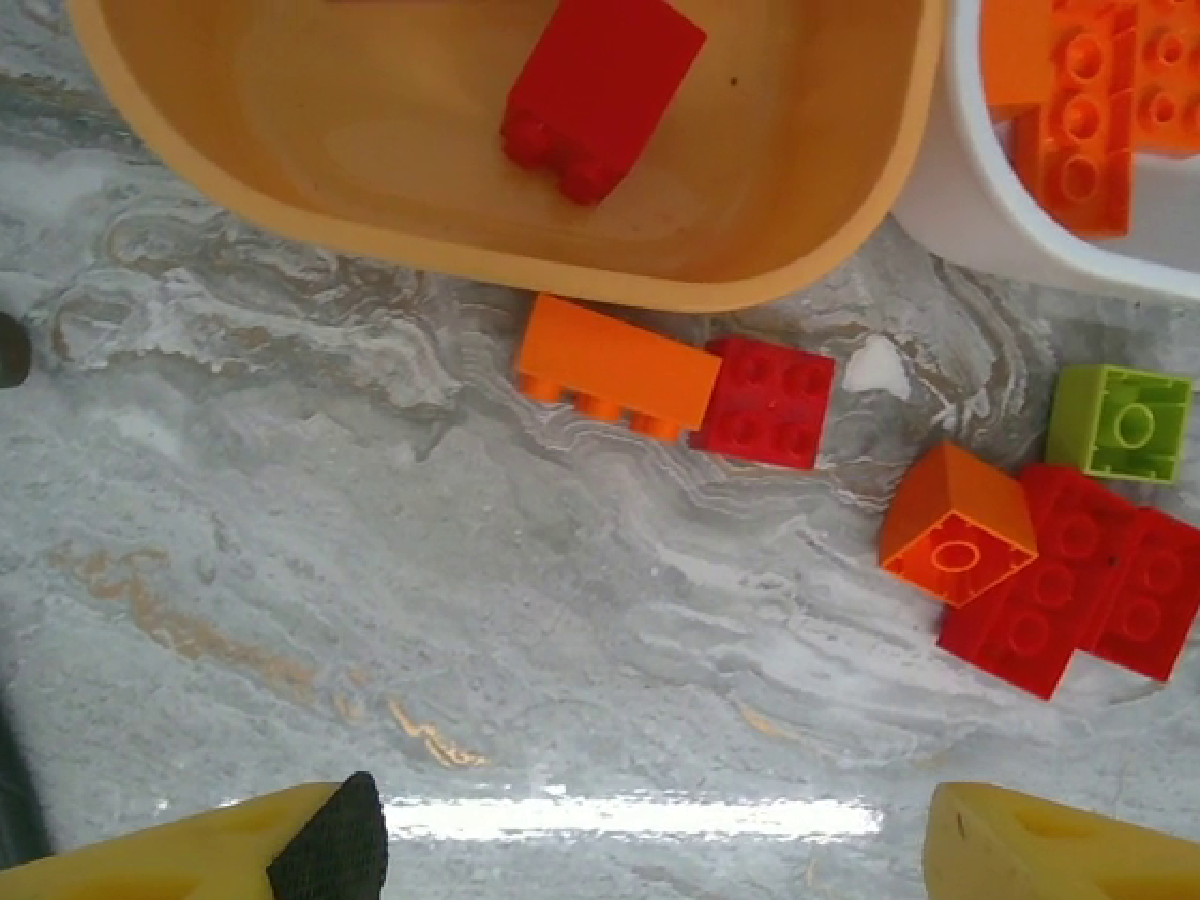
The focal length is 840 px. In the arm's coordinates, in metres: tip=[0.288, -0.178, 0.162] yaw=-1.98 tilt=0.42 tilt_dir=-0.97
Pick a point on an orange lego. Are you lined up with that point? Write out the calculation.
Orange lego: at (616, 365)
Going straight down, the gripper lands at: (529, 591)
Gap right in the image ≈ 0.019 m
Gap up in the image ≈ 0.061 m
Image right, in the arm's axes = (cos(yaw), sin(yaw)) = (cos(-1.98), sin(-1.98)) = (-0.398, -0.917)
Image up, in the arm's axes = (-sin(yaw), cos(yaw)) = (0.917, -0.398)
Move = gap right × image right + gap up × image up = 0.019 × (-0.398, -0.917) + 0.061 × (0.917, -0.398) = (0.048, -0.042) m
Goal = tip + move = (0.288, -0.178) + (0.048, -0.042) = (0.336, -0.220) m
Distance to move = √(0.048² + (-0.042)²) = 0.064 m
Lined up (within 0.02 m)? 0.064 ≥ 0.02, so no
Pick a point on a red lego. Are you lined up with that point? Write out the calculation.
Red lego: at (594, 86)
Going straight down, the gripper lands at: (529, 591)
Gap right in the image ≈ 0.013 m
Gap up in the image ≈ 0.122 m
Image right, in the arm's axes = (cos(yaw), sin(yaw)) = (cos(-1.98), sin(-1.98)) = (-0.398, -0.917)
Image up, in the arm's axes = (-sin(yaw), cos(yaw)) = (0.917, -0.398)
Move = gap right × image right + gap up × image up = 0.013 × (-0.398, -0.917) + 0.122 × (0.917, -0.398) = (0.107, -0.060) m
Goal = tip + move = (0.288, -0.178) + (0.107, -0.060) = (0.395, -0.238) m
Distance to move = √(0.107² + (-0.060)²) = 0.123 m
Lined up (within 0.02 m)? 0.123 ≥ 0.02, so no
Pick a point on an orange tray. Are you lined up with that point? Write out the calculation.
Orange tray: at (326, 129)
Going straight down, the gripper lands at: (529, 591)
Gap right in the image ≈ -0.049 m
Gap up in the image ≈ 0.120 m
Image right, in the arm's axes = (cos(yaw), sin(yaw)) = (cos(-1.98), sin(-1.98)) = (-0.398, -0.917)
Image up, in the arm's axes = (-sin(yaw), cos(yaw)) = (0.917, -0.398)
Move = gap right × image right + gap up × image up = -0.049 × (-0.398, -0.917) + 0.120 × (0.917, -0.398) = (0.130, -0.003) m
Goal = tip + move = (0.288, -0.178) + (0.130, -0.003) = (0.418, -0.181) m
Distance to move = √(0.130² + (-0.003)²) = 0.130 m
Lined up (within 0.02 m)? 0.130 ≥ 0.02, so no
